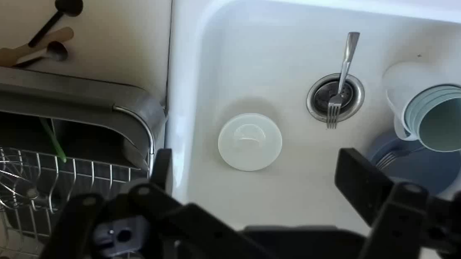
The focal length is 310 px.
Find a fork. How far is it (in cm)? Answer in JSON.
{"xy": [335, 102], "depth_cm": 64.1}
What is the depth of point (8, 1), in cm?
43.2
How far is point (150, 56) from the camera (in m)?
0.440
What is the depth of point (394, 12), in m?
0.368
